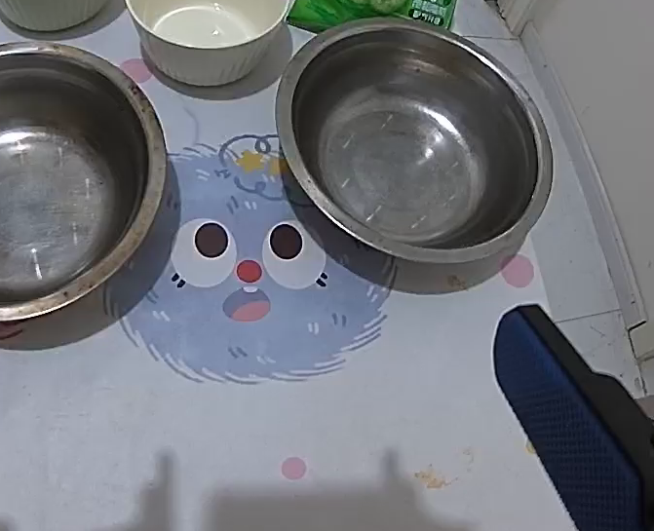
Operator: Let me know the depth of the spot at pixel (x=3, y=436). (Unit: cm) Leave out the unit.
Robot: 29
Operator: Can you tell how far the spot at pixel (x=501, y=471) is from the camera (cm)? Leave out the unit.
Robot: 34
Operator: Is the spot at pixel (x=409, y=166) farther from the camera than the spot at pixel (x=473, y=28), or is it the other way around?
Robot: spot at pixel (x=473, y=28)
